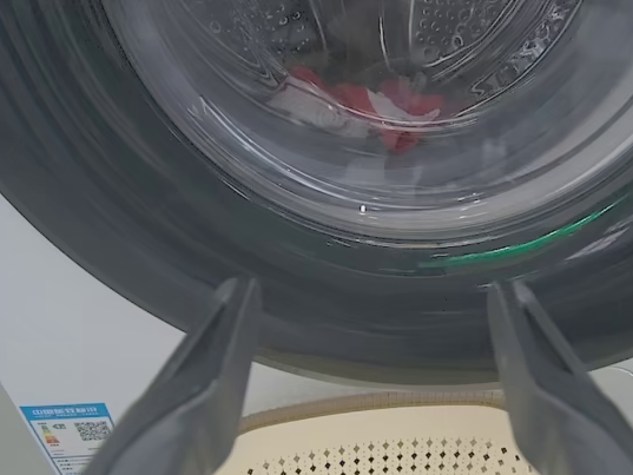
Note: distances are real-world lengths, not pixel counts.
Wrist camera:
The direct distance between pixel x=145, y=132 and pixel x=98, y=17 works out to 60 millimeters.
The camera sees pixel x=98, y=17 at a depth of 280 millimeters.
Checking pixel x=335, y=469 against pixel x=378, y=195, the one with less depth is pixel x=378, y=195.
